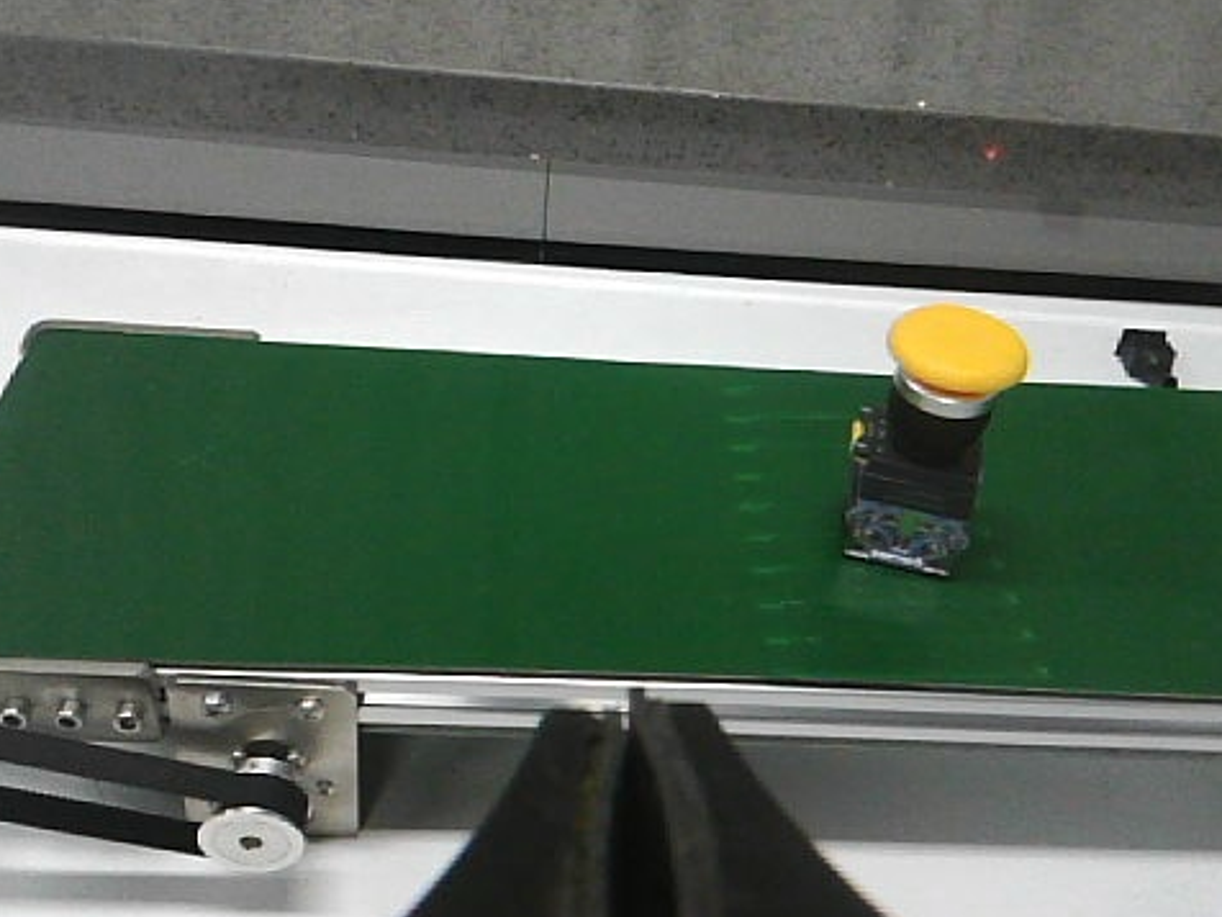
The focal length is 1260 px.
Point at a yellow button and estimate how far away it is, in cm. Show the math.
Pixel: (956, 348)
Edge pixels: (889, 336), (1027, 363)
Size in pixels = √((1027 - 889)² + (363 - 336)²) = 141 px
Real size ≈ 3.7 cm
Depth = focal length · real size / size in pixels = 1260 · 3.7 / 141 = 33.1 cm
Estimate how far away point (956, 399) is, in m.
0.341
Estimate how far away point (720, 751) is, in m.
0.107
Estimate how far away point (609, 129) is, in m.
0.584
